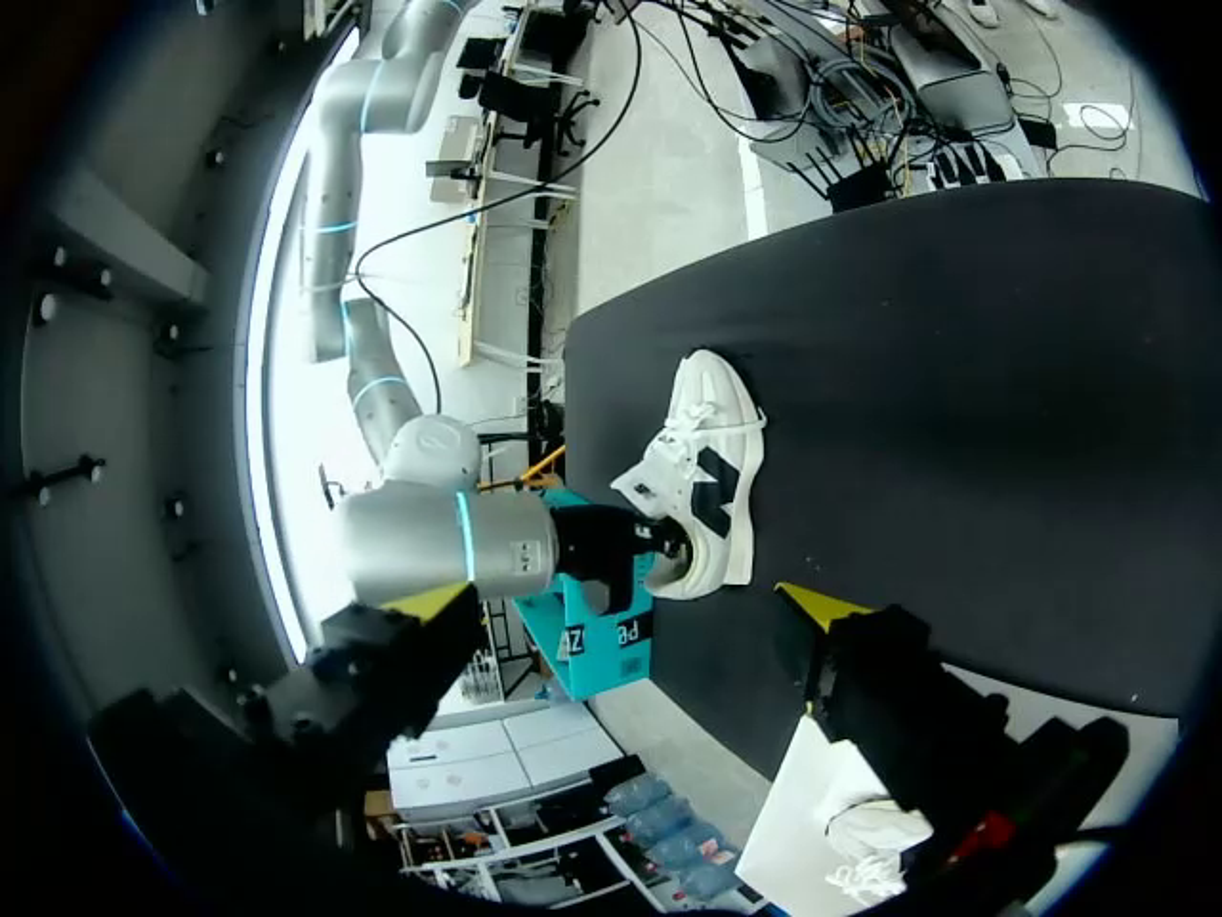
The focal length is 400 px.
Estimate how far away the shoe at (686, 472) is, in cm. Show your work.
True size ~ 28.0 cm
Edge pixels: (675, 596), (699, 349)
Size in the image = sqrt((699 - 675)**2 + (596 - 349)**2) = 248 px
Depth = focal length * true size / size in the image = 400 * 28.0 / 248 = 45.2 cm
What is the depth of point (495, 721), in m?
2.78
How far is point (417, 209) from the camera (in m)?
2.68
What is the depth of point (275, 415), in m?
2.33
